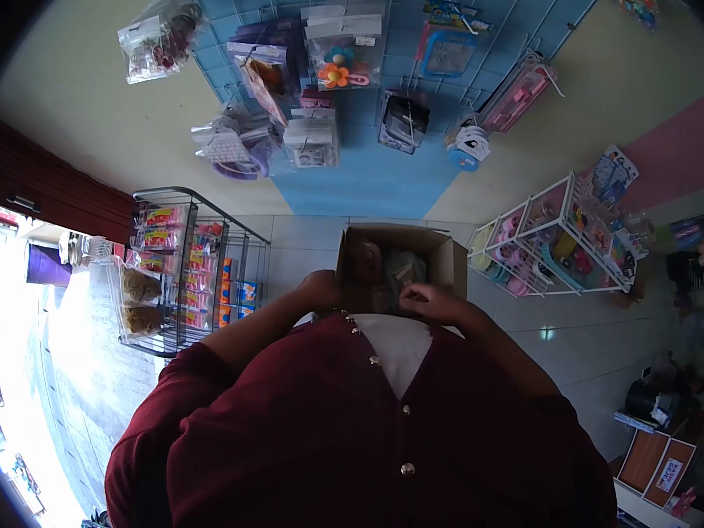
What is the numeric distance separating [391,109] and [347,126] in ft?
0.588

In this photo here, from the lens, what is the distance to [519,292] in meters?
1.193

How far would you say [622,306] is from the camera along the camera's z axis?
1.155m

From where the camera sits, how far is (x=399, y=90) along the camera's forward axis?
452 mm

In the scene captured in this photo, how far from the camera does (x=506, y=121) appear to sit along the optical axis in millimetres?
405

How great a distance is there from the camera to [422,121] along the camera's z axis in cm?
44.8

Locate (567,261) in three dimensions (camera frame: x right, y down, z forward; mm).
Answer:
(822, -18, 795)

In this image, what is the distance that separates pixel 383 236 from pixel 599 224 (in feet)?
2.356

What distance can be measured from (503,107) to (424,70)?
180mm

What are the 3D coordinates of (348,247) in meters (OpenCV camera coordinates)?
(-0.009, -0.038, 0.605)

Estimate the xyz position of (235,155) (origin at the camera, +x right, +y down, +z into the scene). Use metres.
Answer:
(-0.245, -0.227, 0.495)

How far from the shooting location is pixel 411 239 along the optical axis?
561 mm

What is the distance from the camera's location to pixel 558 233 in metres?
0.739

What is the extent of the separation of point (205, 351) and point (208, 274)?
58.0 centimetres

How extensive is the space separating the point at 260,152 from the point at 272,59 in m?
0.276

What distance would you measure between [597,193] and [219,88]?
1025 mm

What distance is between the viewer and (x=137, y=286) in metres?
0.544

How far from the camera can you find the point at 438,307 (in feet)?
1.478
